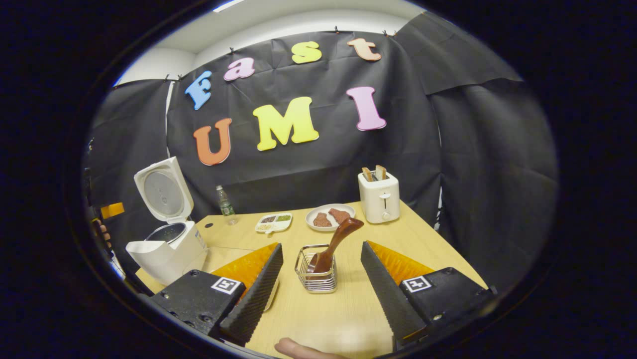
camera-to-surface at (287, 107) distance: 80.7 centimetres
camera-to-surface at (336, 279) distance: 31.2 centimetres
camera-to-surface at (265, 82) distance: 74.4 centimetres
